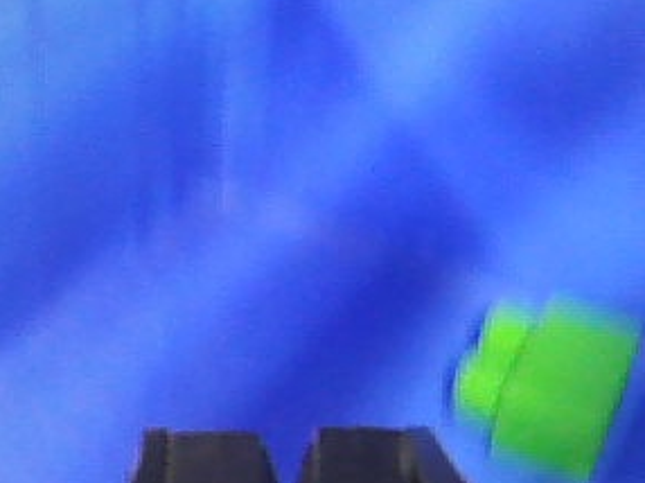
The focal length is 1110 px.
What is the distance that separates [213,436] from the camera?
0.11 m

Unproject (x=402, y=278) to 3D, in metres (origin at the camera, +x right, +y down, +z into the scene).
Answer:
(0.036, 0.017, 0.495)

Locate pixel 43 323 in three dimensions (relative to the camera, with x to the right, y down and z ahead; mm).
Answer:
(-112, 33, 442)

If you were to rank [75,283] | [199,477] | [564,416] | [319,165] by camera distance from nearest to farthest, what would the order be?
[199,477] < [564,416] < [75,283] < [319,165]

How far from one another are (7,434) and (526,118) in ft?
0.78

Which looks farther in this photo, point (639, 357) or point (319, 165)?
point (319, 165)

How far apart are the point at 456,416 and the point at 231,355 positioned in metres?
0.09

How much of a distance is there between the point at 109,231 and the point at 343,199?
0.11 meters

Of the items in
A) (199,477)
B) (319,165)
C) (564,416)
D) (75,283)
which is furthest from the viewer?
(319,165)

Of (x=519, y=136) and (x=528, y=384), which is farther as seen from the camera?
(x=519, y=136)

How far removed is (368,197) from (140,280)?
111 mm

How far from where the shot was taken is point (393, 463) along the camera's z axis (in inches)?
4.18

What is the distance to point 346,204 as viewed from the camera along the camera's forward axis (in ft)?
1.69

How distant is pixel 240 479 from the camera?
0.10m

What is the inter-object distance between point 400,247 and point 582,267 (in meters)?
0.08

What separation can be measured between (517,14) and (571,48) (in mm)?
25

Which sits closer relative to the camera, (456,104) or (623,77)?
(623,77)

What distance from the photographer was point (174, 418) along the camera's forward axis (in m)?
0.42

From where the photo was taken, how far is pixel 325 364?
44.8cm

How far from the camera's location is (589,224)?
462 mm

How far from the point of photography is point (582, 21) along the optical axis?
0.42 m

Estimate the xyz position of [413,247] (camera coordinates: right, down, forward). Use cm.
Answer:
(4.2, 0.2, 50.8)

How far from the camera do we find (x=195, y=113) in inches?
19.50
